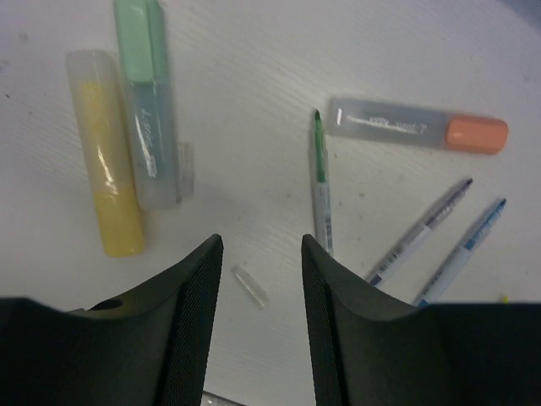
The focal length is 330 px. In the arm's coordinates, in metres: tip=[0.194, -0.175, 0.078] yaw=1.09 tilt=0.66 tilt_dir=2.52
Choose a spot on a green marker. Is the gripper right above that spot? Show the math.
Green marker: pixel (322, 194)
Spot straight below the gripper: (249, 222)
Gap right in the image: about 0.048 m
Gap up in the image: about 0.019 m
Image right, in the arm's axes = (cos(yaw), sin(yaw)) = (cos(1.09), sin(1.09)) = (0.462, 0.887)
Image up, in the arm's axes = (-sin(yaw), cos(yaw)) = (-0.887, 0.462)
Move = gap right * image right + gap up * image up = 0.048 * (0.462, 0.887) + 0.019 * (-0.887, 0.462) = (0.005, 0.051) m
Goal = tip + move = (0.194, -0.175) + (0.005, 0.051) = (0.199, -0.124) m
Length of the move = sqrt(0.005^2 + 0.051^2) = 0.051 m
Lined up (within 0.02 m)? 0.051 >= 0.02, so no
